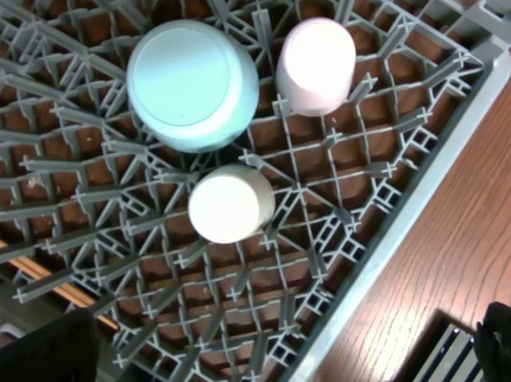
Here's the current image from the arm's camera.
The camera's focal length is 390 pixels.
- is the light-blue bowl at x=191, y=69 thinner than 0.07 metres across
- nope
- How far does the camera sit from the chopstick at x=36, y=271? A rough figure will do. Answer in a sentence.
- It's about 0.41 metres away.
